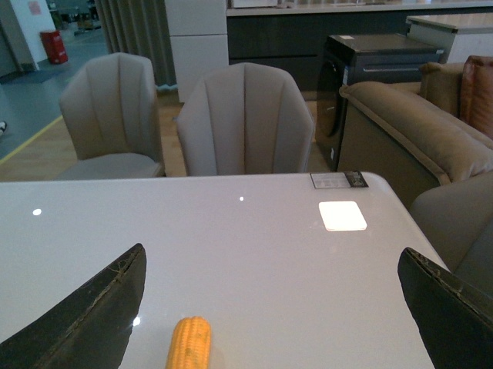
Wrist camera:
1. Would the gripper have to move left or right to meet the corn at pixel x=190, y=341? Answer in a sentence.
Aligning the TCP with the corn at pixel x=190, y=341 requires a shift to the left.
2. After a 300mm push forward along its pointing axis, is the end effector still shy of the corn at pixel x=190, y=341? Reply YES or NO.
NO
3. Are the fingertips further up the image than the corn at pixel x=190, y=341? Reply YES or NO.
YES.
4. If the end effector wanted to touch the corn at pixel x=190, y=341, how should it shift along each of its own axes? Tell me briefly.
You'd move 76mm left, 274mm down and 149mm forward.
